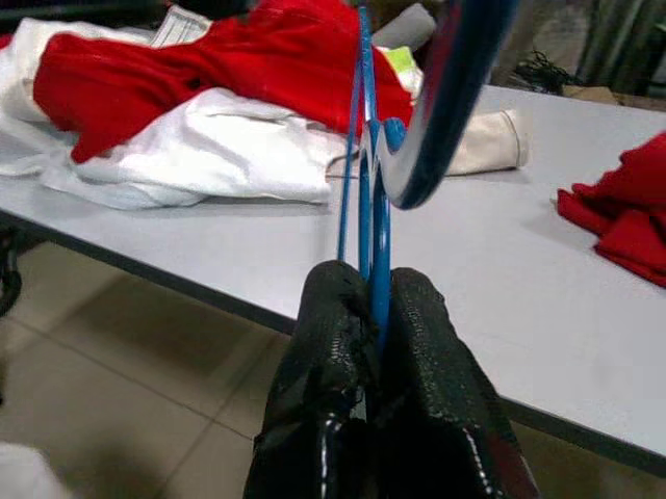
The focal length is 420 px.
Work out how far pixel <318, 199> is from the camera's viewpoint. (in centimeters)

Approx. 33.3 cm

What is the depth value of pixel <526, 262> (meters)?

Approx. 0.313 m

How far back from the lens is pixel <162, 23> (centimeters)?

Approx. 49.7 cm

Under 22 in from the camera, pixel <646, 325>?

Yes

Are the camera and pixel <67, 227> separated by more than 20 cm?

Yes

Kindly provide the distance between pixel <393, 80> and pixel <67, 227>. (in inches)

Approx. 12.6 in

